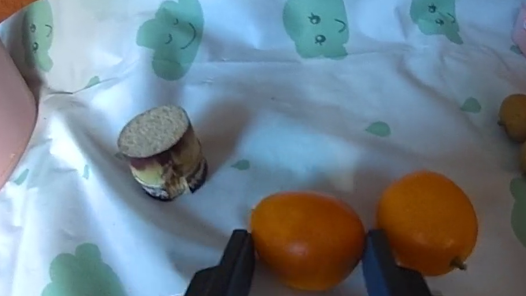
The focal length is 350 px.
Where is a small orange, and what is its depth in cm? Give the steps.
Pixel: (308, 240)
Opposite edges: (254, 241), (364, 241)
Size in pixels = 364 - 254 = 110 px
Real size: about 3.6 cm
Depth = focal length * real size / size in pixels = 350 * 3.6 / 110 = 11.5 cm
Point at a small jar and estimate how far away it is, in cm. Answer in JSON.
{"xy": [163, 155], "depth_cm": 12.8}
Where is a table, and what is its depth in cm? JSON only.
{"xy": [293, 114], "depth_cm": 17.7}
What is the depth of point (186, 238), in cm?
12.8
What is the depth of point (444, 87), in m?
0.20
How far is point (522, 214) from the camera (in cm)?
14.0
